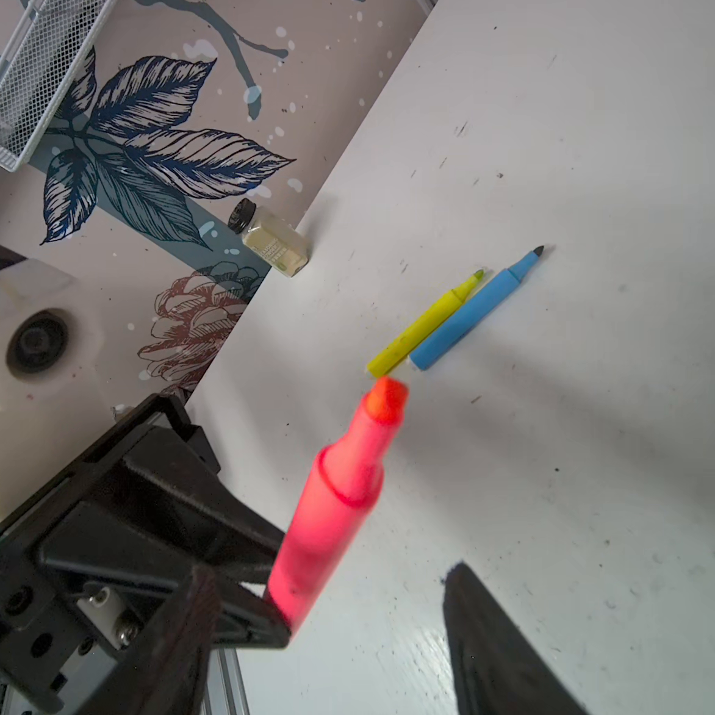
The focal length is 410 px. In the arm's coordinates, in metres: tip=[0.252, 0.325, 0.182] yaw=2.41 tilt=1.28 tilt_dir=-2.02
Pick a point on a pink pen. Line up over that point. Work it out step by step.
Pink pen: at (341, 490)
Spot straight below the gripper: (580, 649)
Error right in the picture ~ 0.021 m, after correcting for the viewing angle (in raw pixels, the point is left of the landing spot)
Error up in the picture ~ 0.009 m
Picture right, in the arm's axes = (cos(yaw), sin(yaw)) = (cos(2.41), sin(2.41)) = (-0.744, 0.668)
Picture up, in the arm's axes = (-sin(yaw), cos(yaw)) = (-0.668, -0.744)
Move = error right * picture right + error up * picture up = 0.021 * (-0.744, 0.668) + 0.009 * (-0.668, -0.744) = (-0.022, 0.007) m
Target = tip + move = (0.252, 0.325) + (-0.022, 0.007) = (0.230, 0.332) m
Length of the move = sqrt((-0.022)**2 + 0.007**2) = 0.023 m
Lined up before moving (within 0.02 m)? 0.023 >= 0.02, so no
